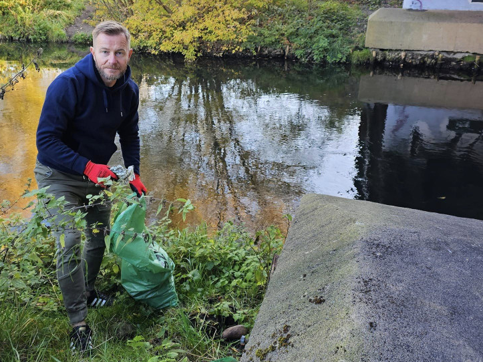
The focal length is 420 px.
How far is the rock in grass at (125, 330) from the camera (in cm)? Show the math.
Edges: (114, 330), (136, 330)
Actual size ~ 12.9 cm
Size in pixels = 136 - 114 = 22 px
Depth = focal length * actual size / size in pixels = 420 * 12.9 / 22 = 246.3 cm
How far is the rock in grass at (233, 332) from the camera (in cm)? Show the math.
Edges: (221, 336), (248, 329)
Actual size ~ 15.8 cm
Size in pixels = sqrt((248 - 221)**2 + (336 - 329)**2) = 28 px
Depth = focal length * actual size / size in pixels = 420 * 15.8 / 28 = 237.0 cm
